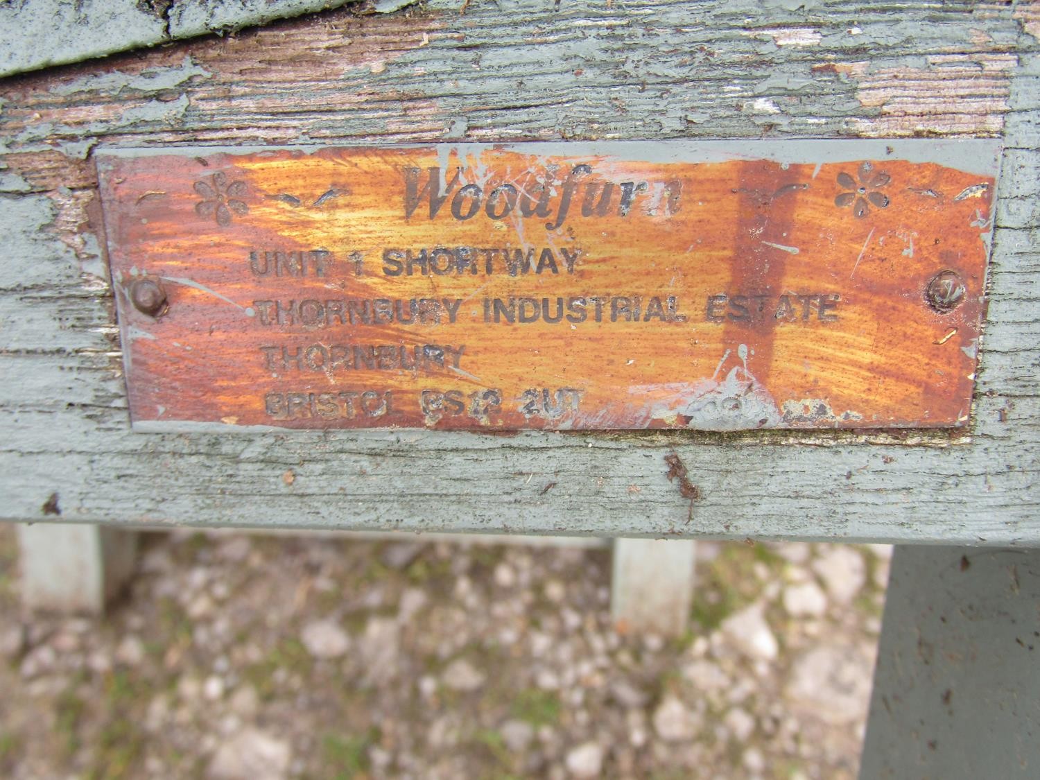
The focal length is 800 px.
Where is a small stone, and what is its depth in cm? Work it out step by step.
Position in the image: (832, 682)
Edge pixels: (787, 682), (869, 681)
Apparent size = sqrt((869 - 787)^2 + (682 - 681)^2) = 82 px
True size ≈ 3.5 cm
Depth = focal length * true size / apparent size = 800 * 3.5 / 82 = 34.1 cm
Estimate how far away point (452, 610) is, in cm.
36.1
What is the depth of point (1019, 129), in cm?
16.0
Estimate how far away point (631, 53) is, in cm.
16.0
